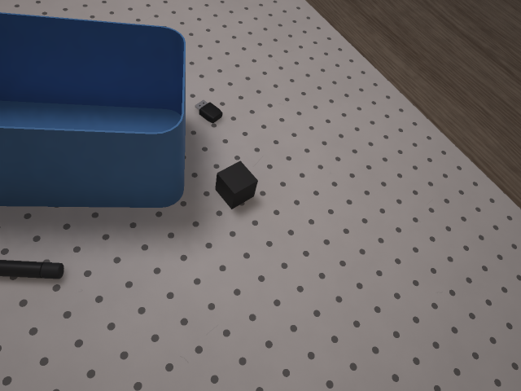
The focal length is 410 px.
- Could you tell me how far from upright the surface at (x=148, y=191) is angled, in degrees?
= 0
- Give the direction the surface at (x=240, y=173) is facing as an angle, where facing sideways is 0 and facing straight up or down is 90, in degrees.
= 90
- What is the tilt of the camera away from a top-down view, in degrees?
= 34
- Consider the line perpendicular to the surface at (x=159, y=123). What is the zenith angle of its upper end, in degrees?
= 0
